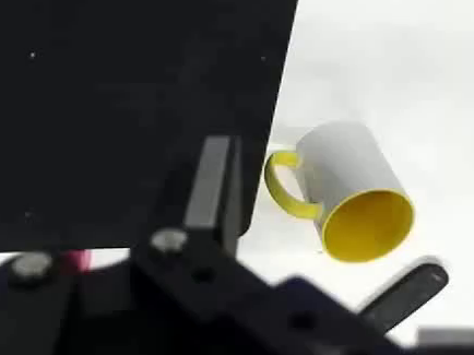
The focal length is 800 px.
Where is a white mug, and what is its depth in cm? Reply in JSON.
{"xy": [355, 203], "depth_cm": 68.2}
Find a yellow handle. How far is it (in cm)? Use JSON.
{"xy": [301, 209], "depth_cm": 65.1}
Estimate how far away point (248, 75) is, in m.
0.639
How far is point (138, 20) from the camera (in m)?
0.586
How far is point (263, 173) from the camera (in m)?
0.680
